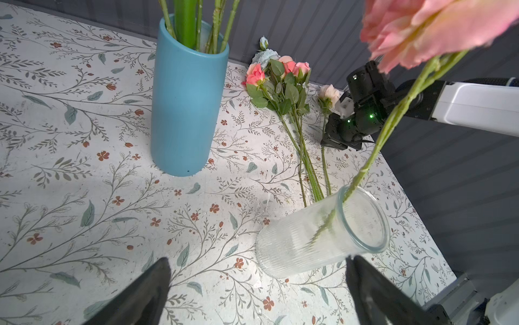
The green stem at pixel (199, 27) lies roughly 23.2 cm from the fingertips.
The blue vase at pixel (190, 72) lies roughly 18.0 cm from the fingertips.
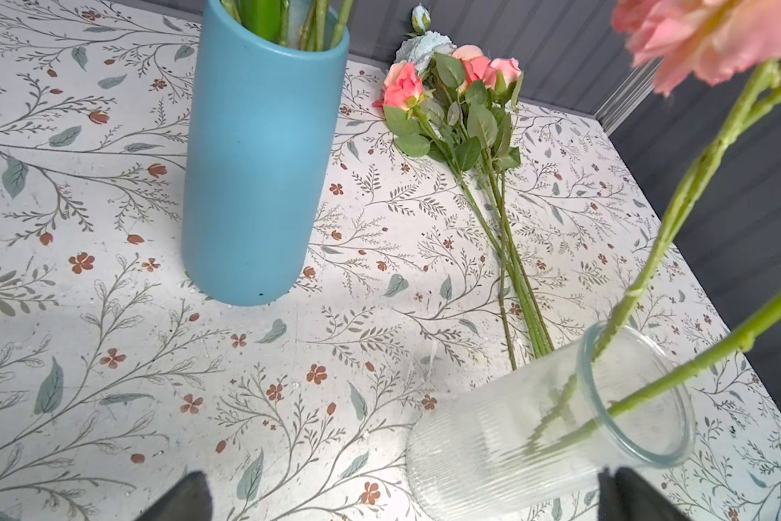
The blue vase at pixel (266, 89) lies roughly 18.2 cm from the fingertips.
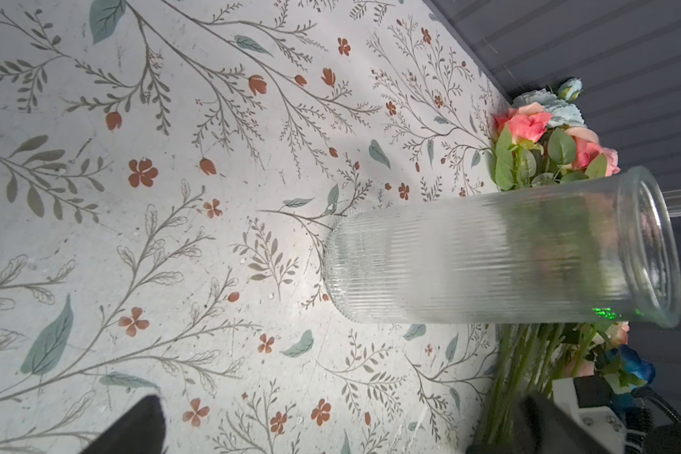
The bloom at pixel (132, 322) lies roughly 15.4 cm from the fingertips.
